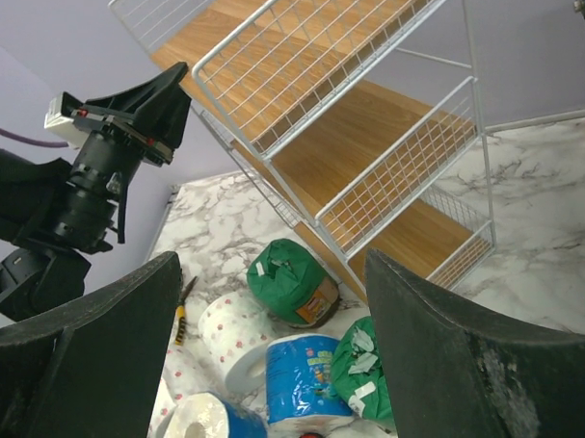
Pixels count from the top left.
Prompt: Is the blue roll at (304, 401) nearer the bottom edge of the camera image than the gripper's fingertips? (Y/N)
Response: Y

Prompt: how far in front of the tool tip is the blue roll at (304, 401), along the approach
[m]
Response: 0.033 metres

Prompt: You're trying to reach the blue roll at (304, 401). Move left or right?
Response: Right

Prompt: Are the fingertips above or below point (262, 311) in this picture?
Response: Above

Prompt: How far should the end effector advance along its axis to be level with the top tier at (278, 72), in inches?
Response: 6.9 inches

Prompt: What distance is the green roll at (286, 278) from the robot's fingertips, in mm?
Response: 402 millimetres

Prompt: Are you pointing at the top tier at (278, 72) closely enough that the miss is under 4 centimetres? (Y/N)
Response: Y

